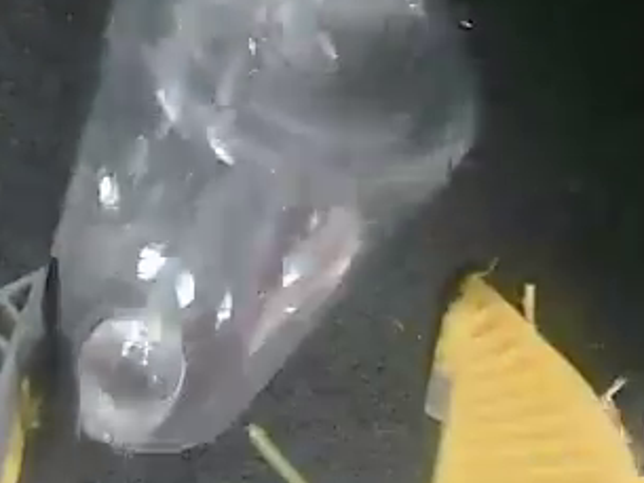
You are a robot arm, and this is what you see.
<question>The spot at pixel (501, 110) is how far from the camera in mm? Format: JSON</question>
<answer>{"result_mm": 186}</answer>
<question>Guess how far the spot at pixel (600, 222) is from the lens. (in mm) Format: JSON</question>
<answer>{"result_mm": 203}</answer>
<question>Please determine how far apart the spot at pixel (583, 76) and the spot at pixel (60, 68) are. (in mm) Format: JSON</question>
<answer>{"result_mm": 96}</answer>
